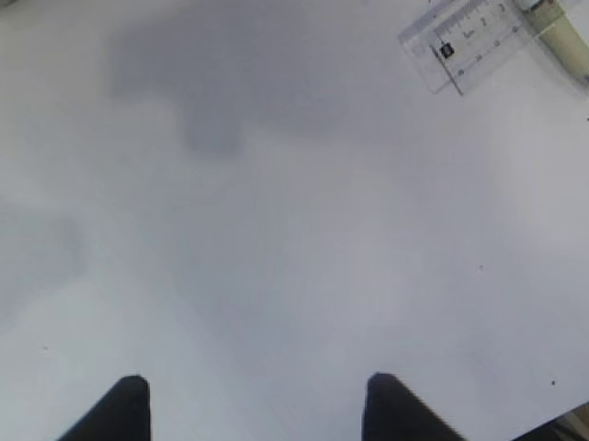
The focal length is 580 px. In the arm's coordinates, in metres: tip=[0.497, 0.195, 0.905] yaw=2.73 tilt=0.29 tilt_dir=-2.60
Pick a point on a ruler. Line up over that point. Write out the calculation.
Ruler: at (463, 40)
Going straight down, the gripper lands at: (202, 297)
Gap right in the image ≈ 0.114 m
Gap up in the image ≈ 0.111 m
Image right, in the arm's axes = (cos(yaw), sin(yaw)) = (cos(2.73), sin(2.73)) = (-0.916, 0.400)
Image up, in the arm's axes = (-sin(yaw), cos(yaw)) = (-0.400, -0.916)
Move = gap right · image right + gap up · image up = 0.114 · (-0.916, 0.400) + 0.111 · (-0.400, -0.916) = (-0.149, -0.056) m
New position = tip + move = (0.497, 0.195) + (-0.149, -0.056) = (0.348, 0.139) m
Distance to move = √((-0.149)² + (-0.056)²) = 0.159 m
Lined up before the move (within 0.02 m)? 0.159 ≥ 0.02, so no
